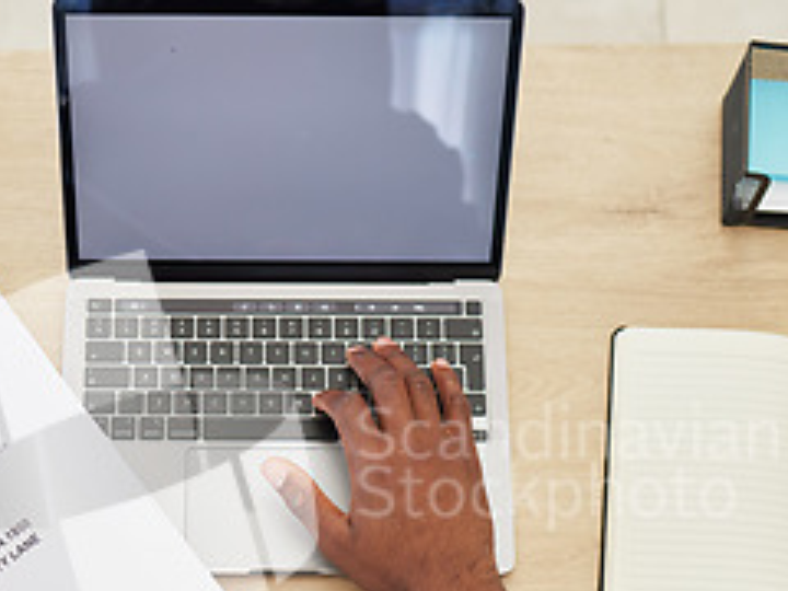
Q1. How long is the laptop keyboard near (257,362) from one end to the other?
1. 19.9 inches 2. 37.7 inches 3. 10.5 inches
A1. 3

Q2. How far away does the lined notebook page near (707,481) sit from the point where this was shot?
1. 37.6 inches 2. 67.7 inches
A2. 1

